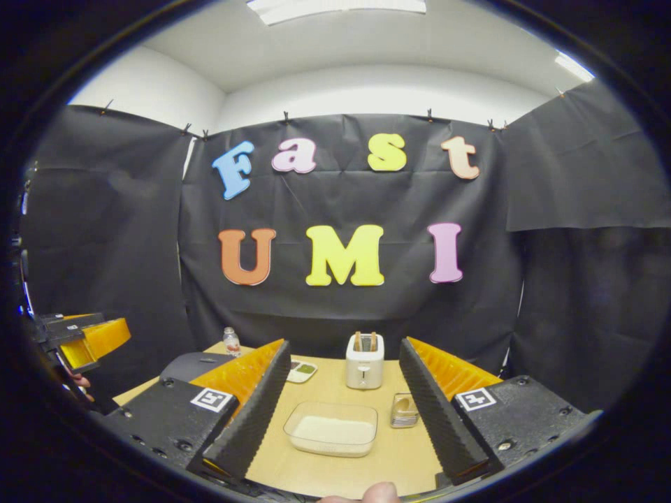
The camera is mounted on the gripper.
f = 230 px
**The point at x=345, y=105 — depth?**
Close to 127.2 cm.

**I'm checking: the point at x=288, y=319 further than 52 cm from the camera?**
Yes

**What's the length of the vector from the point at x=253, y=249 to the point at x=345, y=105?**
Somewhere around 126.6 cm.

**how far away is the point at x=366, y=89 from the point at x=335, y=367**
Around 202.9 cm, point to point.

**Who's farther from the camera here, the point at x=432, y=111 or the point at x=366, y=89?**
I think the point at x=366, y=89.

